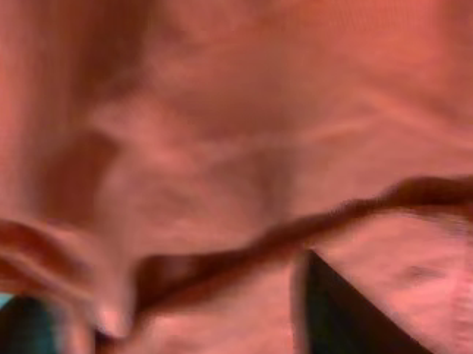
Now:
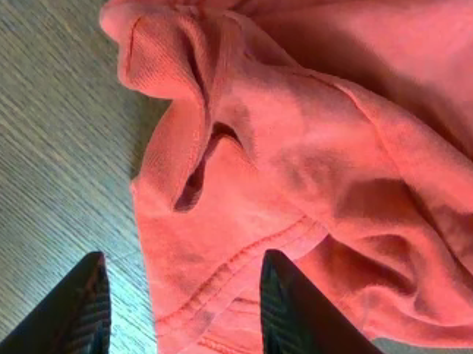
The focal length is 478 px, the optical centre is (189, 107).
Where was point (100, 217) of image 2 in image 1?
out of view
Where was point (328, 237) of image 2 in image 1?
out of view
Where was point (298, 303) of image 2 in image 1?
on the gripper
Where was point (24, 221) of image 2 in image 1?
out of view
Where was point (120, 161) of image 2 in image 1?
out of view
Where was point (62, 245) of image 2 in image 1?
out of view
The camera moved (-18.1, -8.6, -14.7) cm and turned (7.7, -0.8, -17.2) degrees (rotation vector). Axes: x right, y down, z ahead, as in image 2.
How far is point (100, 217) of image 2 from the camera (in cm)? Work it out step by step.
Same point in image 1: out of view, so can't triangulate
Depth ≈ 18.4 cm
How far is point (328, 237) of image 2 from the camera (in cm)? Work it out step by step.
Same point in image 1: out of view, so can't triangulate
Depth ≈ 18.7 cm
